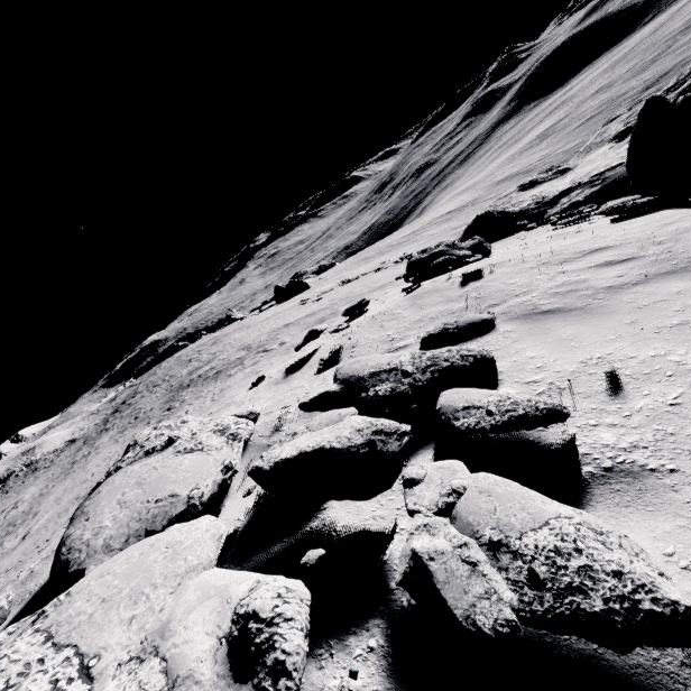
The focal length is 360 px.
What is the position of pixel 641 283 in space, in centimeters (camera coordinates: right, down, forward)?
(397, -84, 482)

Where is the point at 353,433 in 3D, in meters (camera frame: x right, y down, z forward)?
(0.07, 0.72, 2.91)

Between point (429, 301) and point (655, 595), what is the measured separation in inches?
282

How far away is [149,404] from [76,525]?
101 feet

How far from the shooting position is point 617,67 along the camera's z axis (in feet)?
226

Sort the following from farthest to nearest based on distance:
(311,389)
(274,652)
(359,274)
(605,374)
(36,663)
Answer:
1. (359,274)
2. (311,389)
3. (605,374)
4. (36,663)
5. (274,652)

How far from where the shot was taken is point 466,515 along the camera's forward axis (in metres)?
1.99

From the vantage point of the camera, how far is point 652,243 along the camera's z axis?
6.03 meters

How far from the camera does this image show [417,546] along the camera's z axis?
1827 mm

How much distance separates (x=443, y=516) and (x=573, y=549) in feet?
2.22

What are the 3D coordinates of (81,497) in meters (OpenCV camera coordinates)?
(-11.47, 6.60, 15.53)

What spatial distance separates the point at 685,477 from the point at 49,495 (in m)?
31.5

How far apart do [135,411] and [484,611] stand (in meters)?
37.4

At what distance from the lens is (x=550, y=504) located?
1.93 metres

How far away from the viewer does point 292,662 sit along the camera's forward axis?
1501 mm

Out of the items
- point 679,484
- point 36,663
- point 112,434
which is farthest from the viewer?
point 112,434

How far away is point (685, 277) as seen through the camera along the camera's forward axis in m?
4.53

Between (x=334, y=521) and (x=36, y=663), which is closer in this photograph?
(x=36, y=663)

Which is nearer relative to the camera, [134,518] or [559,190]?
[134,518]

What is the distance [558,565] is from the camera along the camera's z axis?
1.58 metres

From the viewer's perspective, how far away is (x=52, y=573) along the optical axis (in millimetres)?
2653

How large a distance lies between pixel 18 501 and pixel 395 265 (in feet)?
134
